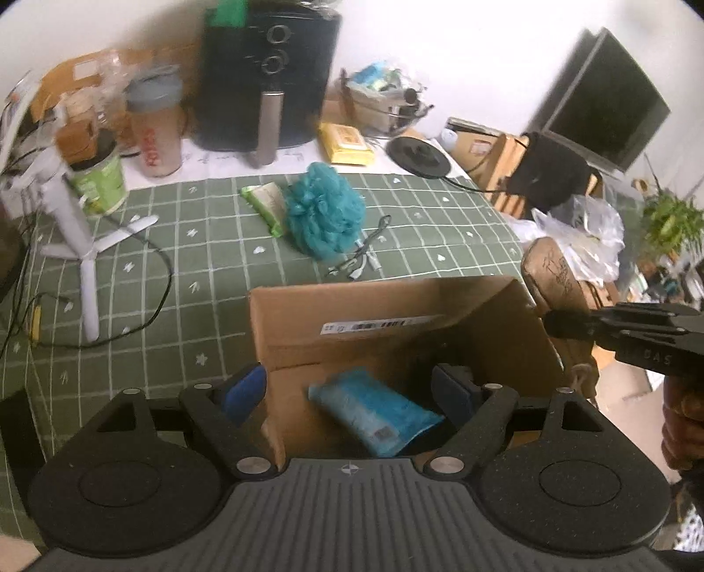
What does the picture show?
A gripper is in front of an open cardboard box holding a blue packet, on a cluttered table with a teal bath puff and a black air fryer behind it.
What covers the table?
A green checked cloth covers most of the table.
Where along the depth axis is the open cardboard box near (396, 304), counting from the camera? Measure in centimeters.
27.8 centimetres
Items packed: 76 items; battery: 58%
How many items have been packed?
76 items have been packed.
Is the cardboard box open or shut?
The cardboard box is open.
